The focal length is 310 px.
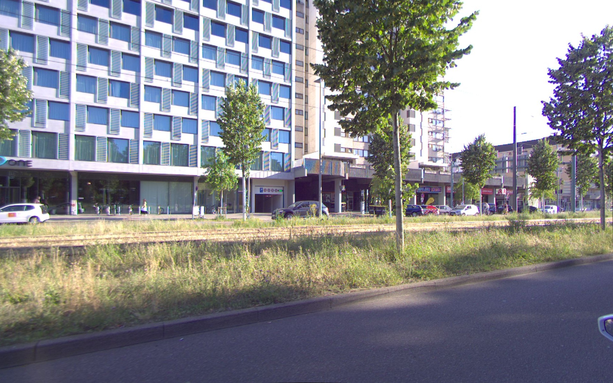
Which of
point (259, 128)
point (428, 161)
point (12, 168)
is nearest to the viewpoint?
point (259, 128)

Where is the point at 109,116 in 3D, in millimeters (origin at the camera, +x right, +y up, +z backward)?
(-19915, 7381, -31322)

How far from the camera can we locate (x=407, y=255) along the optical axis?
6594mm

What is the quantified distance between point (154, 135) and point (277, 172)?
1430 centimetres

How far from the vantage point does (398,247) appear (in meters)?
6.70

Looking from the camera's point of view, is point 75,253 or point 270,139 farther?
point 270,139

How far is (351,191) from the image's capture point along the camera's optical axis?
5377cm

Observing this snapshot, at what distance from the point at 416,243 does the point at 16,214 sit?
90.1ft

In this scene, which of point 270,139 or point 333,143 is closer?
point 270,139

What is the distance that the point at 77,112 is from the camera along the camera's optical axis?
30.0 metres

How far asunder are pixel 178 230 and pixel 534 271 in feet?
37.7

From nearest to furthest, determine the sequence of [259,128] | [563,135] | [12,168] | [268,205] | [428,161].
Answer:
[563,135] → [259,128] → [12,168] → [268,205] → [428,161]

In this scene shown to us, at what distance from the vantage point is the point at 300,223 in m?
16.2

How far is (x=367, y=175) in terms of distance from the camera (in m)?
45.1

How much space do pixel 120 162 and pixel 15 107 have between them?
20.7m

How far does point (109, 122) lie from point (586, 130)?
36.4 m

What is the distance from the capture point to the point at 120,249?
22.5 ft

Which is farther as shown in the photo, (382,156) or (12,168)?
(12,168)

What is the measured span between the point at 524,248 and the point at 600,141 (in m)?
7.27

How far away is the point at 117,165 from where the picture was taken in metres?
31.4

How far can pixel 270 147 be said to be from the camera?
129ft

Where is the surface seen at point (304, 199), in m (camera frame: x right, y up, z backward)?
(-0.80, -0.82, -53.55)

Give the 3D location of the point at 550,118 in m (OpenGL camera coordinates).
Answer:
(9.31, 2.78, -12.09)
